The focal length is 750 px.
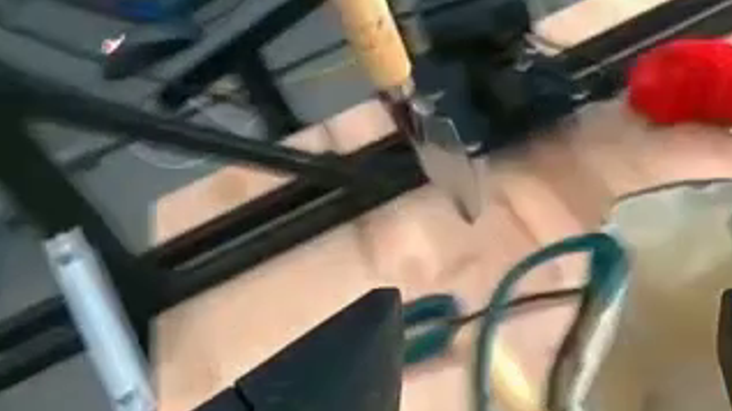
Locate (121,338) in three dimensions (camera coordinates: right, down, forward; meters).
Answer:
(-0.182, 0.101, 0.616)

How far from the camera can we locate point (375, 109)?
0.791 metres

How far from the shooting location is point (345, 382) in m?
0.079

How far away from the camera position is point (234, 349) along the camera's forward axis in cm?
60.9

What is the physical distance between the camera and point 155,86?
94.3 cm

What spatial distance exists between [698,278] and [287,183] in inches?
18.14

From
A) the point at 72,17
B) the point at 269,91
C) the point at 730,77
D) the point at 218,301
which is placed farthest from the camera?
the point at 269,91

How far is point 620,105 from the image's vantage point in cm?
64.0

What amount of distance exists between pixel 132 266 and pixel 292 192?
14.6 cm

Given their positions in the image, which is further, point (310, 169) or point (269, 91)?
point (269, 91)

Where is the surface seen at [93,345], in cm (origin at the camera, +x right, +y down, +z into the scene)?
(-20.0, 10.5, 61.3)

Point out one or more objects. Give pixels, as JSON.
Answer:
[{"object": "metal blade", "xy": [449, 165]}]

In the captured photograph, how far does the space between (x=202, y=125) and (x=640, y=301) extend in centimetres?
40.1

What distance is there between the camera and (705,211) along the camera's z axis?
0.324 m

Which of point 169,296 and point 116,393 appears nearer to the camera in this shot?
point 116,393

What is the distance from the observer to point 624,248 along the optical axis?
0.329 metres

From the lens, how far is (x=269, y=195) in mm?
720

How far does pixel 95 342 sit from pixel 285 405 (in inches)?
22.75
